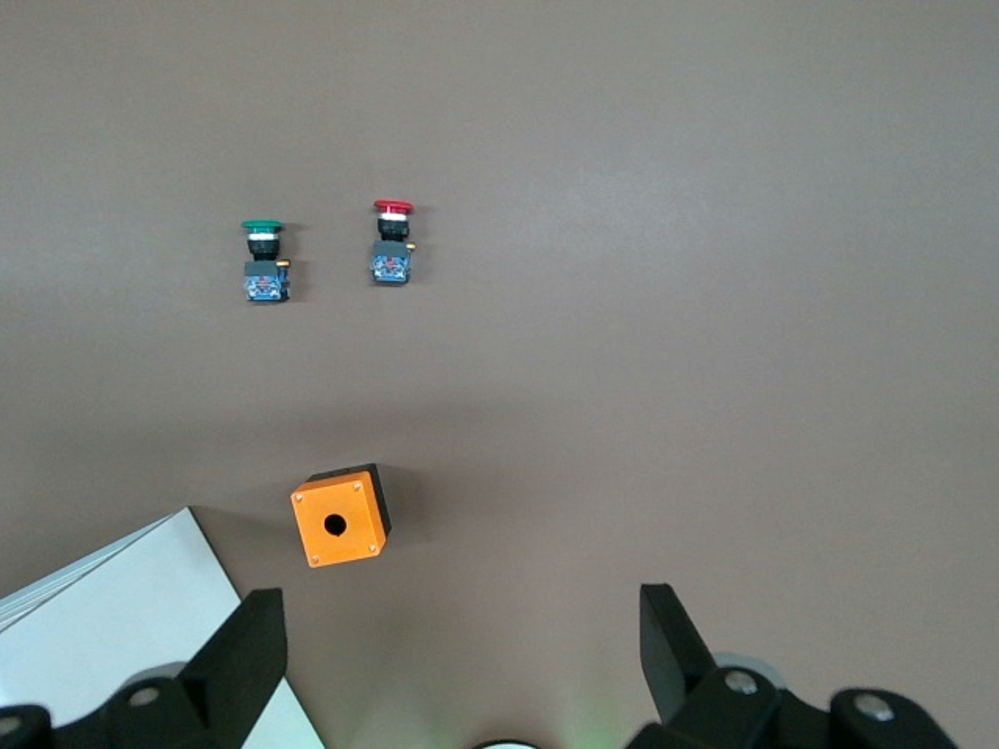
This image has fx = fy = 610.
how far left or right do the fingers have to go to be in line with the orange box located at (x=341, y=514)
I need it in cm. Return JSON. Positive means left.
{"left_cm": 14.1}
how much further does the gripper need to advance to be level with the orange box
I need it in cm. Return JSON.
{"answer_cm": 40.6}
